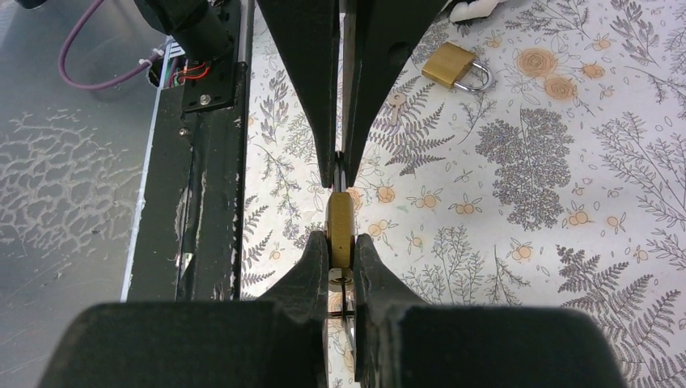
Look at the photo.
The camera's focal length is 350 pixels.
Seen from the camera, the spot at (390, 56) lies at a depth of 11.0 centimetres.
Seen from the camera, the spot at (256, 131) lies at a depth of 41.8 centimetres.
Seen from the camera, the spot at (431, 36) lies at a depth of 41.9 centimetres.
